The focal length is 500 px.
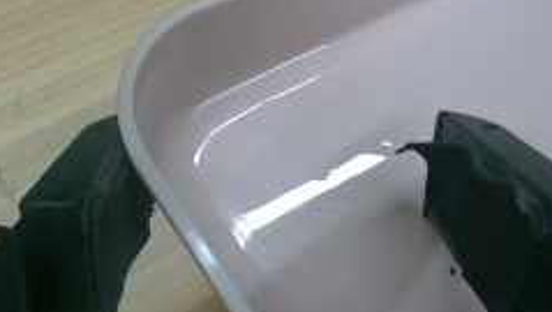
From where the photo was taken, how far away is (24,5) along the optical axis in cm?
21.3

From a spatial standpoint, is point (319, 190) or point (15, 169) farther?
point (15, 169)

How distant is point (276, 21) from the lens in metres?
0.127

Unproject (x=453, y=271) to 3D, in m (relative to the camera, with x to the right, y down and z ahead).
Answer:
(0.045, 0.029, 0.128)

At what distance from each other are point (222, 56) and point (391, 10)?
6.6 cm

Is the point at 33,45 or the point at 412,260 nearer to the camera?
the point at 412,260

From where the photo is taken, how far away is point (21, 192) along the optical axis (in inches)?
7.03

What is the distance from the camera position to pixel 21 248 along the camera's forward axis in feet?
0.230

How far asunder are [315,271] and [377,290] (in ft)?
0.052

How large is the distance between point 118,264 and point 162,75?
0.044 m

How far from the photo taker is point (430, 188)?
0.120 metres

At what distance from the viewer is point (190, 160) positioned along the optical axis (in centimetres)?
12.7

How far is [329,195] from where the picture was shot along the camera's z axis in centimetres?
13.1

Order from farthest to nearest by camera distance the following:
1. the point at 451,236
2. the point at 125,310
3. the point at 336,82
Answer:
the point at 125,310 → the point at 336,82 → the point at 451,236

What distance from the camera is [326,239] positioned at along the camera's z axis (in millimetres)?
125

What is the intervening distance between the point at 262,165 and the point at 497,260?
0.062 m

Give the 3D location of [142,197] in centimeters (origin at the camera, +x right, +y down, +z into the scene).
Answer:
(-2.6, 0.8, 9.5)

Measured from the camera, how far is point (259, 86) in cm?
14.2

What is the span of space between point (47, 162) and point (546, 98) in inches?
6.91

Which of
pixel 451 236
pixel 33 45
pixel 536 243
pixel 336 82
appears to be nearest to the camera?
pixel 536 243

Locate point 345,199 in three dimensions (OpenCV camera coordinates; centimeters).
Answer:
(1.8, 1.1, 13.1)

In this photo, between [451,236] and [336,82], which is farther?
[336,82]

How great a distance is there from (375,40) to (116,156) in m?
0.100
